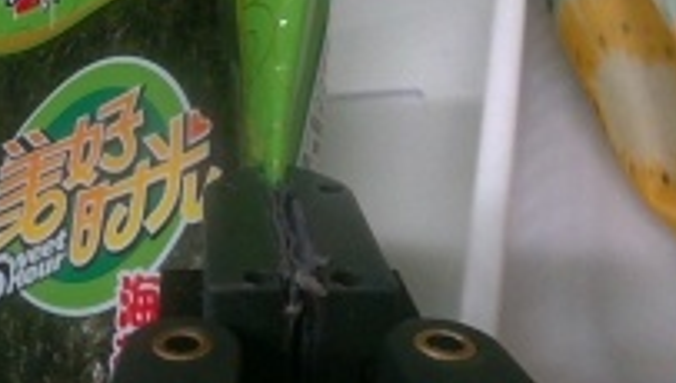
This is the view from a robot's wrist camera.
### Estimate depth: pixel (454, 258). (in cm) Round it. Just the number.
14

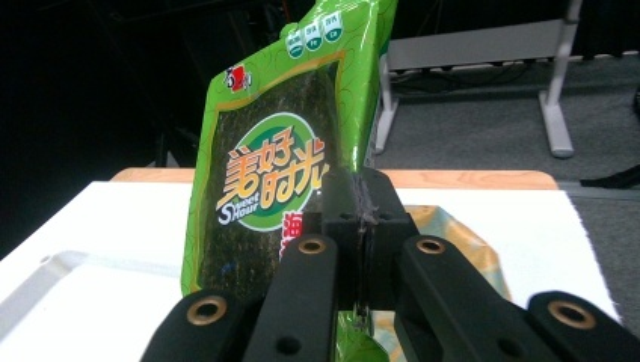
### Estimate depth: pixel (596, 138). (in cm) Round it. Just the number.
133

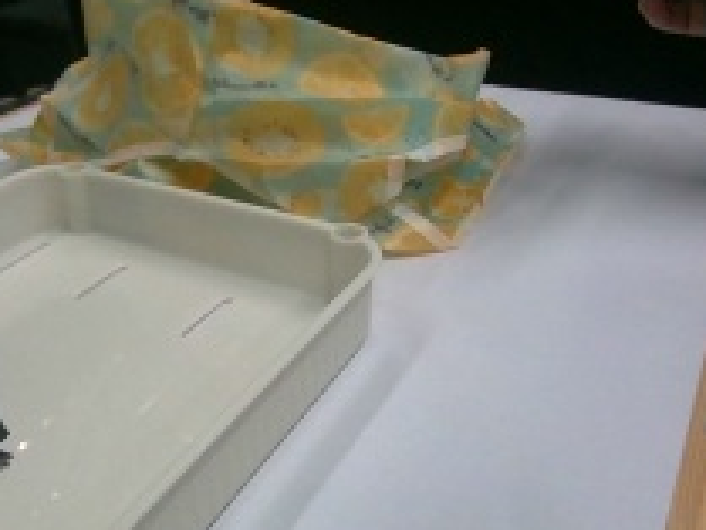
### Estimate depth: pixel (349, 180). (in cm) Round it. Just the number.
36

